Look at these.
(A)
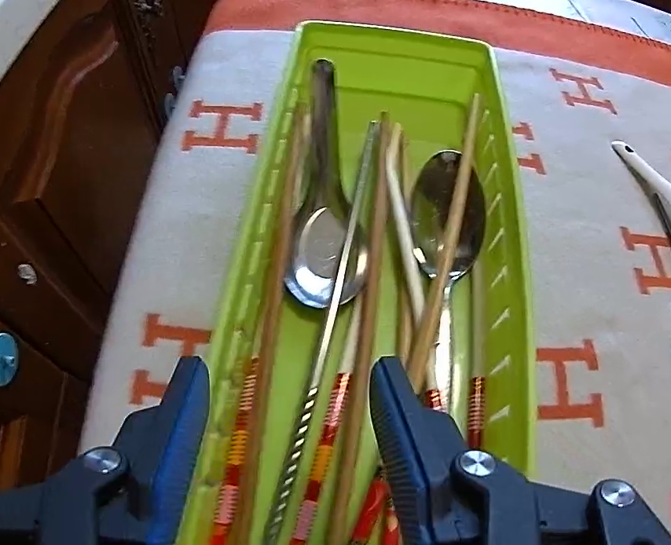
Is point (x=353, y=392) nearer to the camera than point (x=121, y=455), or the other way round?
point (x=121, y=455)
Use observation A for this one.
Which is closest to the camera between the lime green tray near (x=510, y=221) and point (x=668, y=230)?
lime green tray near (x=510, y=221)
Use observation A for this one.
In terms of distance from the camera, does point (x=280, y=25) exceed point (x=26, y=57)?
Yes.
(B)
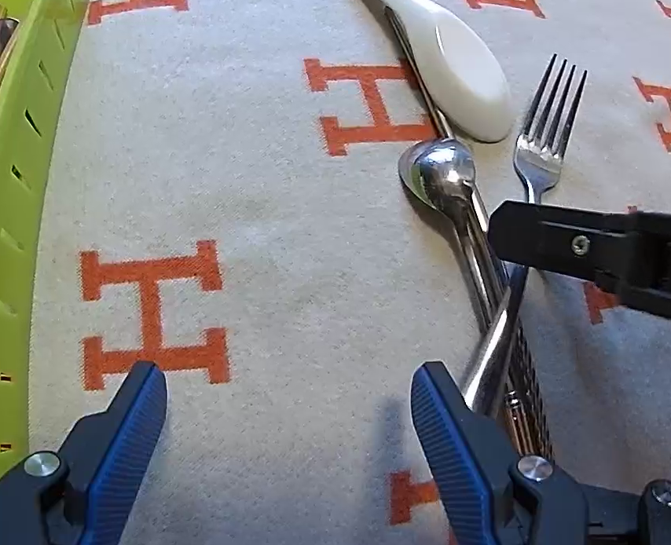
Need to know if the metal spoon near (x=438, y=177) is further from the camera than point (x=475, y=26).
No.
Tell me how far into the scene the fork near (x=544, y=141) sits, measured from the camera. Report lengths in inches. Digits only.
7.1
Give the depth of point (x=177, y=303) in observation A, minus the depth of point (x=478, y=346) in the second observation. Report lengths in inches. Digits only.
2.6
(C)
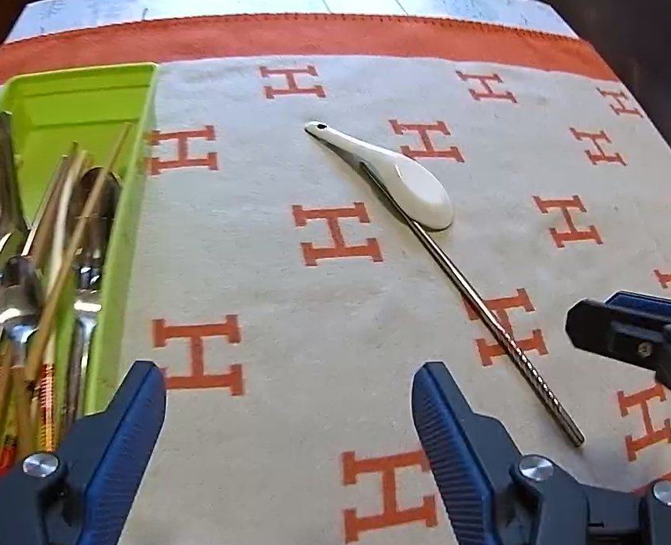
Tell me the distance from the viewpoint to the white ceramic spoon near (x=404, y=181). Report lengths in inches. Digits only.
11.7
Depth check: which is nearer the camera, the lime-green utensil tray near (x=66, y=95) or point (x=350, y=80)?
lime-green utensil tray near (x=66, y=95)
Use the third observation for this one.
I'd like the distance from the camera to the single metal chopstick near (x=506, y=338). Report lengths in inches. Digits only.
10.5
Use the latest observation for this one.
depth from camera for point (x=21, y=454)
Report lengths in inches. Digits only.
7.1
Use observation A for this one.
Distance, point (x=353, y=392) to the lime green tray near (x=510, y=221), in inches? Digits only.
4.0
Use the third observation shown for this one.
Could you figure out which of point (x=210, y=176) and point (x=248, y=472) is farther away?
point (x=210, y=176)
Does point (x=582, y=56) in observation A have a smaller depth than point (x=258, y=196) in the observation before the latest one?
No.
